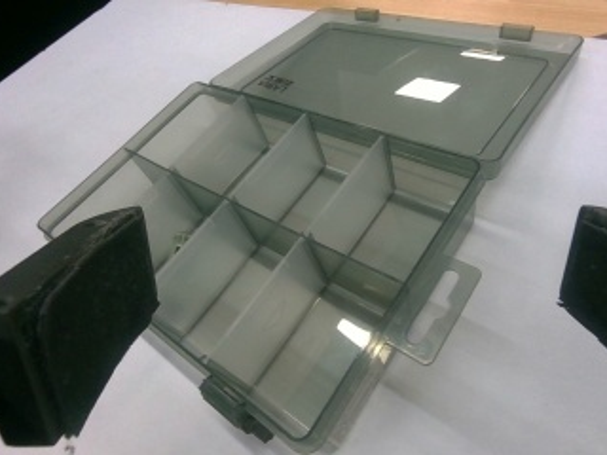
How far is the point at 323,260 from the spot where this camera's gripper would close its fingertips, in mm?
70

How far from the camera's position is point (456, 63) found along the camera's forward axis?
0.272m

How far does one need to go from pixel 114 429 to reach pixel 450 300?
0.534ft

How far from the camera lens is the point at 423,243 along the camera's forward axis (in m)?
0.202

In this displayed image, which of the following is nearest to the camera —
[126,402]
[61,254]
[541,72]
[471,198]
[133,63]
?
[61,254]

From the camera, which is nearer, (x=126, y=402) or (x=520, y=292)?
(x=520, y=292)

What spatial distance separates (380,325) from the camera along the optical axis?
143 mm

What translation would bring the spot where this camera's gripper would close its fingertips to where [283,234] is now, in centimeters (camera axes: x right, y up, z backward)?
(-2.4, 0.4, -7.5)

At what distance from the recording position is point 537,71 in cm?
24.6

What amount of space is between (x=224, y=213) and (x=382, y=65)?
0.569ft

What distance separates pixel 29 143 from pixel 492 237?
0.391 meters

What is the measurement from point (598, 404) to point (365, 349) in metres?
0.089

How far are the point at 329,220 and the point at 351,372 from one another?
70 mm

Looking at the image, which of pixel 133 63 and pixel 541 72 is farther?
pixel 133 63

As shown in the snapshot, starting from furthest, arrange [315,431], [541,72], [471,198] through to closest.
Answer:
[541,72], [471,198], [315,431]

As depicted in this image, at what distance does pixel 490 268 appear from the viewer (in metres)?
0.186

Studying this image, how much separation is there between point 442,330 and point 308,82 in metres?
0.225

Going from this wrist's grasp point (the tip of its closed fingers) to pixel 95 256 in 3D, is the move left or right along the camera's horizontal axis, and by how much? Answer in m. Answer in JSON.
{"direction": "left", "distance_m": 0.050}

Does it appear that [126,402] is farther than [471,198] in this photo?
Yes

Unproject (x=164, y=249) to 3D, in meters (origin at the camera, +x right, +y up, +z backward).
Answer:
(-0.079, -0.012, -0.242)

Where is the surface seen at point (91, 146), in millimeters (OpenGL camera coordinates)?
(-171, 66, -345)

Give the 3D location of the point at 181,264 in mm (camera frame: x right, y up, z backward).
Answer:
(-55, -17, -191)

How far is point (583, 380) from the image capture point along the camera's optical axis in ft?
0.488

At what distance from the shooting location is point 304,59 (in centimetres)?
32.7

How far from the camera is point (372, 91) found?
0.280 meters

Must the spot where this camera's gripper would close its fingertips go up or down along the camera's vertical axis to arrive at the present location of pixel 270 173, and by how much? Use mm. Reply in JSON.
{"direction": "up", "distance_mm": 34}

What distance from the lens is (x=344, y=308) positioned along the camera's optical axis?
0.638 feet
